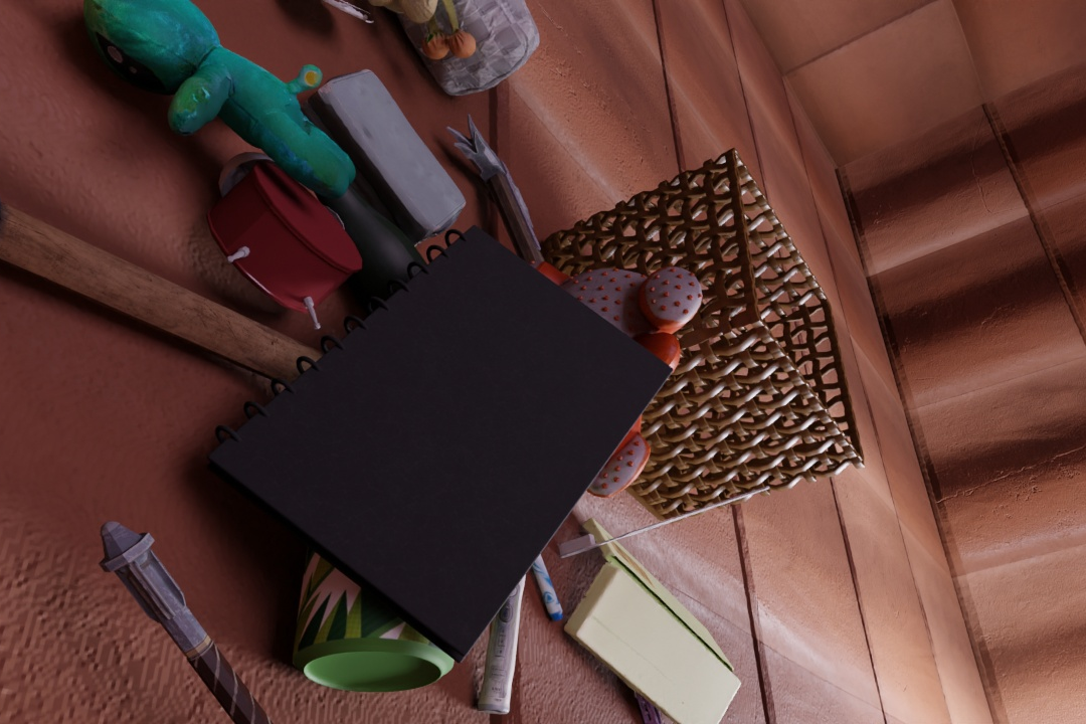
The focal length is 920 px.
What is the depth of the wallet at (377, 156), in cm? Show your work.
Endpoints: (332, 78), (444, 231)
Actual size: about 14.0 cm
Size in pixels = sqrt((444 - 332)^2 + (231 - 78)^2) = 190 px
Distance = focal length * actual size / size in pixels = 920 * 14.0 / 190 = 67.8 cm
